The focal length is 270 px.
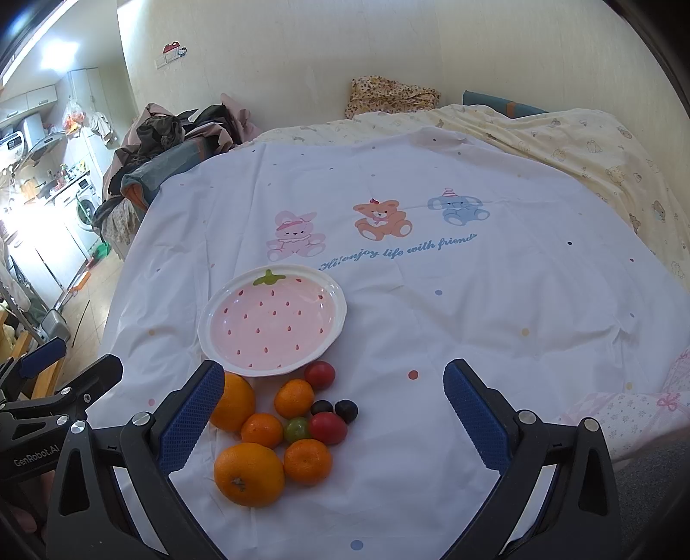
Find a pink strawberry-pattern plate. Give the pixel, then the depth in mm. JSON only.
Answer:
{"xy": [207, 328], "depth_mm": 329}

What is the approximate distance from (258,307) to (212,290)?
97mm

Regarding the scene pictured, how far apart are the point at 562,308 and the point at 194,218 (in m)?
0.744

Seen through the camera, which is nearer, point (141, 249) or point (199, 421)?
point (199, 421)

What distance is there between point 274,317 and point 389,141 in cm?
76.0

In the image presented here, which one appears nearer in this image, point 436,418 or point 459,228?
point 436,418

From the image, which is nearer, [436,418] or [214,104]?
[436,418]

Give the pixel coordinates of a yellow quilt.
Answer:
(582, 138)

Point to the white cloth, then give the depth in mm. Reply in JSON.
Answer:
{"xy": [475, 310], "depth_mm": 307}

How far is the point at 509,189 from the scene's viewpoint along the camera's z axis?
0.510 meters

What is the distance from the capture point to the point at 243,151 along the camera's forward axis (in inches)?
31.96

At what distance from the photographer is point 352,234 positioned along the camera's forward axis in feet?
1.524

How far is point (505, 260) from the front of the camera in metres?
0.352

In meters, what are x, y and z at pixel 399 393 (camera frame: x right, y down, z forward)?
(0.065, 0.108, 0.248)

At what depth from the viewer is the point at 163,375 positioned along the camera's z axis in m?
0.283

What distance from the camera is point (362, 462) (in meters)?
0.200

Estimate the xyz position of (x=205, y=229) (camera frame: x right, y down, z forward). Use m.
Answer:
(-0.290, -0.127, 0.539)

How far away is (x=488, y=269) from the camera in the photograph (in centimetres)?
34.8

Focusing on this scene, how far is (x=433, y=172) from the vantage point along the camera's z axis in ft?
1.997

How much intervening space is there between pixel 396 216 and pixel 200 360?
16.18 inches

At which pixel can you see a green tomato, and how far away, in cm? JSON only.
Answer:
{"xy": [296, 430], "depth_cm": 22.3}
